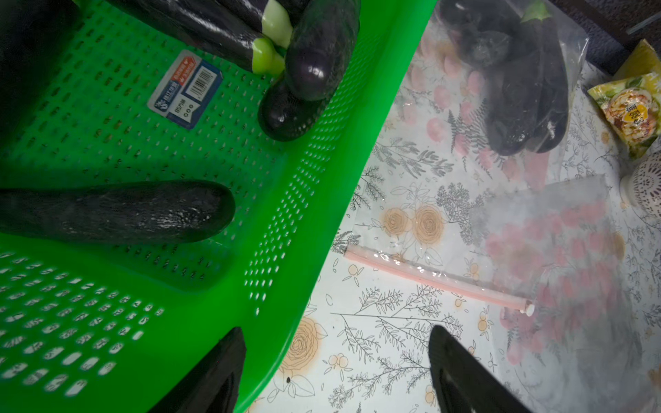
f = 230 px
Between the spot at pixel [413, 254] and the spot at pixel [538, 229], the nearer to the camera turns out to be the spot at pixel [413, 254].
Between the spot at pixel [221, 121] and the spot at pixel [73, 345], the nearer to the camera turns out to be the spot at pixel [73, 345].
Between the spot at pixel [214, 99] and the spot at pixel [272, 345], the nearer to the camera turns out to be the spot at pixel [272, 345].
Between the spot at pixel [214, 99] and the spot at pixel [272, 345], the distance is 18cm.
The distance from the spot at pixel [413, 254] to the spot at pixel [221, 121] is 22cm.
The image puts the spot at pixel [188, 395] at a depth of 6cm.
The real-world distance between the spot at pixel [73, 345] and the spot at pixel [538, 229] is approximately 44cm.
